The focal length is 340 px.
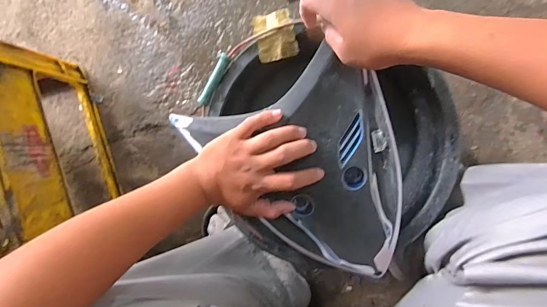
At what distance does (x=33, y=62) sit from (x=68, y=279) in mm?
534

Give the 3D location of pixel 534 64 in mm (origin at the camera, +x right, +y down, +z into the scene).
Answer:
(185, -63, 245)

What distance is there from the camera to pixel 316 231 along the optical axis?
1.464 ft

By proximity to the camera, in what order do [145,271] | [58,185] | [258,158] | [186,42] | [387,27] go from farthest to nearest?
[186,42] → [58,185] → [145,271] → [258,158] → [387,27]

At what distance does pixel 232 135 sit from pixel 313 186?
116 mm

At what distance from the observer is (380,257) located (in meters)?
0.438

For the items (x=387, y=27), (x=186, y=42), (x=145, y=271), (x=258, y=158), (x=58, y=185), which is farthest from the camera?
(x=186, y=42)

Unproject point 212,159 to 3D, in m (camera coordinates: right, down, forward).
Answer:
(-0.074, 0.007, 0.419)

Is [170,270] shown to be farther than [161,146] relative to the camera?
No

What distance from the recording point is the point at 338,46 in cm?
36.8

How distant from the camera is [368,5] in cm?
33.9

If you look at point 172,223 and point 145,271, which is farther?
point 145,271

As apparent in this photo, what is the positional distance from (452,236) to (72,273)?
1.221 feet

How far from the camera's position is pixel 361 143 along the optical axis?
41.7 centimetres

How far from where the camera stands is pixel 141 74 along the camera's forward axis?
0.767m

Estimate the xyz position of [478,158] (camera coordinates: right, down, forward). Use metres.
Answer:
(0.391, 0.009, 0.659)

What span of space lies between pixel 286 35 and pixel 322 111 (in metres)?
0.120

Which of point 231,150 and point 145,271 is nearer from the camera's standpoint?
point 231,150

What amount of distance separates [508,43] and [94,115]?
76.7 centimetres

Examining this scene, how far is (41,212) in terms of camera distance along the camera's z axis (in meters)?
0.572

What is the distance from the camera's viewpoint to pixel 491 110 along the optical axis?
648 mm

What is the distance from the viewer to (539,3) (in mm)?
628

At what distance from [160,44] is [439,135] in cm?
59.6
